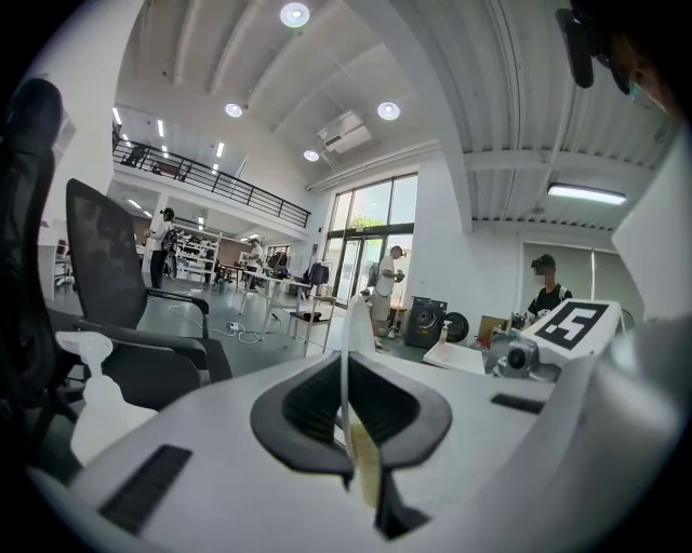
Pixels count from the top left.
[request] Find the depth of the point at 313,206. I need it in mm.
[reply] ~6765 mm
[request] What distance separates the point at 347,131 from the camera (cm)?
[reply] ~385.1 cm
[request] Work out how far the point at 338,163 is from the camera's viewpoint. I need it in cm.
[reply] ~549.4 cm
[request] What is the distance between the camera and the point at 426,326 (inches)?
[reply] ~106.4 in
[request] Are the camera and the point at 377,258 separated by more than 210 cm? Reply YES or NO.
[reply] YES
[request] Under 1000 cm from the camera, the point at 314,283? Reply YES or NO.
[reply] YES
